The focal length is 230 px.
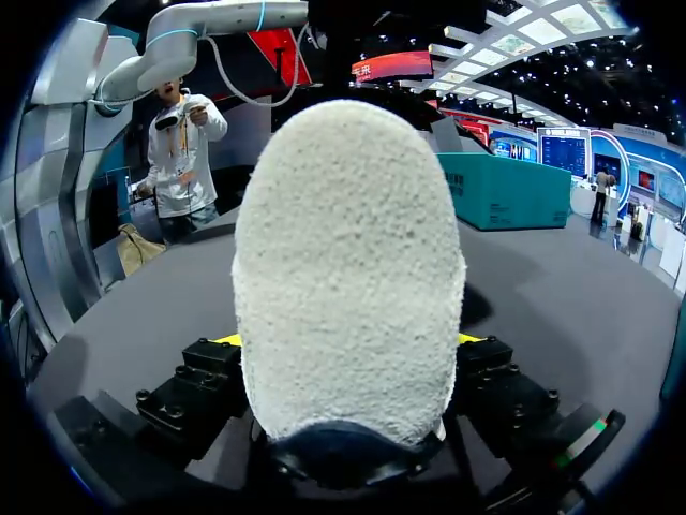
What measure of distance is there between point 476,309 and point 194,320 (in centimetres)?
25.8

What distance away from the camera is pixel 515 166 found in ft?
1.031

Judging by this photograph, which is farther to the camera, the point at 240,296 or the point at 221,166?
the point at 221,166

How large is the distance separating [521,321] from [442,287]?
16.4 centimetres

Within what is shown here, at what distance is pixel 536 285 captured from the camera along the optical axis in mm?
188

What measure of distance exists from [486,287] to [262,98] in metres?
2.861

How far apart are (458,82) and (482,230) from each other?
248.36 inches

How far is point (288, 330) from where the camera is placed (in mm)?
50

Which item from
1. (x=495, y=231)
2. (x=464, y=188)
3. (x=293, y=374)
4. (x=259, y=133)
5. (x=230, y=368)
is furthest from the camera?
(x=259, y=133)

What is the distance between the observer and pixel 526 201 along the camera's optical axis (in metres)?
0.340

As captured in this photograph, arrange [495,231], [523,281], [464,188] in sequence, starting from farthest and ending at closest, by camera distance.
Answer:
1. [464,188]
2. [495,231]
3. [523,281]

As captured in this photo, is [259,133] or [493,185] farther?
[259,133]

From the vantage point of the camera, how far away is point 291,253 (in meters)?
0.053

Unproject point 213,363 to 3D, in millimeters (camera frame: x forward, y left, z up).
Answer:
(67, 51, -44)

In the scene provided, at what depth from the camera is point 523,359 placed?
0.356 feet

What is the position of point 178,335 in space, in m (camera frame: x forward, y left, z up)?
(0.148, 0.149, -0.077)

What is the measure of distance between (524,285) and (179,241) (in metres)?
0.598

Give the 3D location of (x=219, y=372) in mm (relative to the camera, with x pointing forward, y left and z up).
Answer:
(65, 48, -47)

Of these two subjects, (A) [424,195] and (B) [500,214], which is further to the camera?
(B) [500,214]

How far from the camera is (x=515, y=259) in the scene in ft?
0.830

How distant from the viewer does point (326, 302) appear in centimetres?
5.0

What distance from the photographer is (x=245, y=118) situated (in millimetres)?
2166

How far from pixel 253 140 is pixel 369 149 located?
275.8cm
